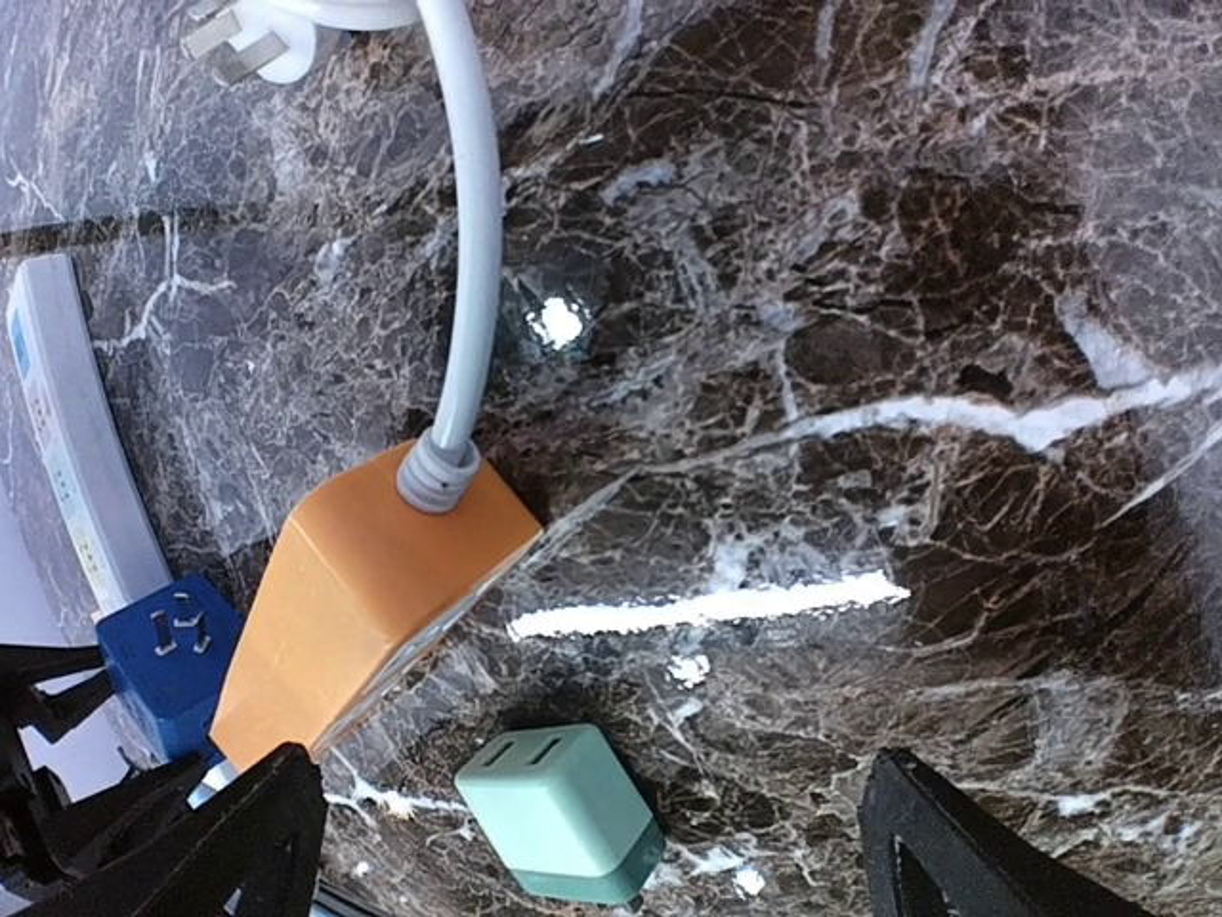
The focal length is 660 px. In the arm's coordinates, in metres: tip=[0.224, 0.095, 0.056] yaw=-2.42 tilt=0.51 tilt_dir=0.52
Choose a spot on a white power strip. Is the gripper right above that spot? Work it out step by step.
White power strip: at (117, 545)
Spot straight below the gripper: (706, 637)
Gap right in the picture: about -0.281 m
Gap up in the picture: about -0.046 m, ignoring height (the point only appears above the landing spot because of the viewpoint)
Picture right, in the arm's axes = (cos(yaw), sin(yaw)) = (cos(-2.42), sin(-2.42)) = (-0.751, -0.661)
Picture up, in the arm's axes = (-sin(yaw), cos(yaw)) = (0.661, -0.751)
Move = gap right * picture right + gap up * picture up = -0.281 * (-0.751, -0.661) + (-0.046) * (0.661, -0.751) = (0.181, 0.220) m
Target = tip + move = (0.224, 0.095) + (0.181, 0.220) = (0.405, 0.315) m
Length of the move = sqrt(0.181^2 + 0.220^2) = 0.285 m
Lined up (within 0.02 m)? 0.285 >= 0.02, so no
